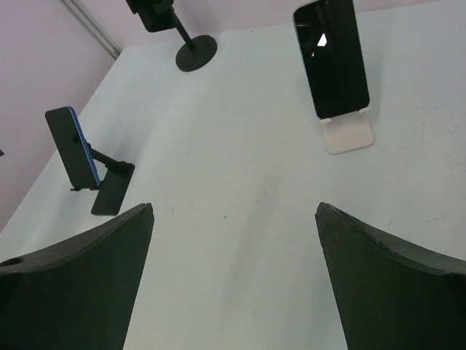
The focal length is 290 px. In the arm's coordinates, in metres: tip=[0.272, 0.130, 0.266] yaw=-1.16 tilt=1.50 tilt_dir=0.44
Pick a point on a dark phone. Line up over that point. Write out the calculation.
Dark phone: at (325, 25)
Spot straight below the gripper: (320, 299)
Gap right in the image ≈ 0.083 m
Gap up in the image ≈ 0.271 m
Image right, in the arm's axes = (cos(yaw), sin(yaw)) = (cos(-1.16), sin(-1.16)) = (0.399, -0.917)
Image up, in the arm's axes = (-sin(yaw), cos(yaw)) = (0.917, 0.399)
Move = gap right × image right + gap up × image up = 0.083 × (0.399, -0.917) + 0.271 × (0.917, 0.399) = (0.282, 0.032) m
New position = tip + move = (0.272, 0.130) + (0.282, 0.032) = (0.554, 0.162) m
Distance to move = √(0.282² + 0.032²) = 0.284 m
Lined up before the move (within 0.02 m)? 0.284 ≥ 0.02, so no
